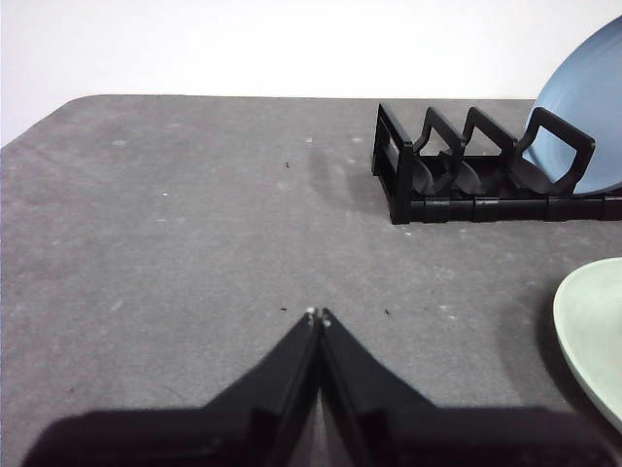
**quick q: the spot at pixel 585,427 under 5 inches from the cam? (yes/no)**
yes

**camera to the spot at pixel 311,202 distance pls**
about 17.2 inches

**Judging from the image, how far is the spot at pixel 150,64 from the spot at pixel 9,291?**
about 20.1 inches

**The spot at pixel 393,236 further away than the spot at pixel 260,58? (yes/no)**
no

